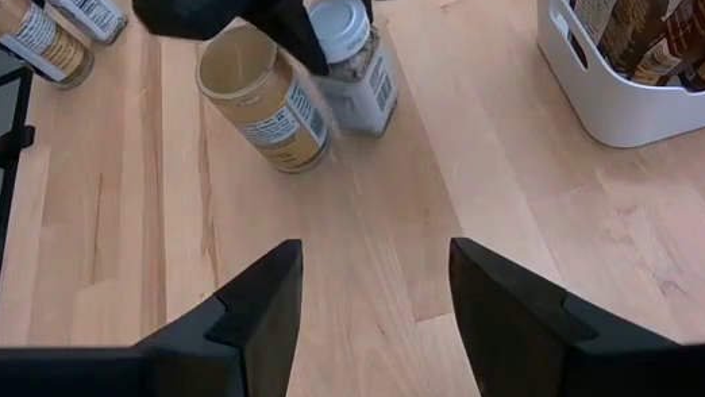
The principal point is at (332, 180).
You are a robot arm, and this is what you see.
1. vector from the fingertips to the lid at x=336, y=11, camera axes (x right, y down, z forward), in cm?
[-0.9, -12.2, 15.8]
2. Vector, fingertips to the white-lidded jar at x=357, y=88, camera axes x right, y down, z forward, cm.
[0.5, -7.9, 17.7]
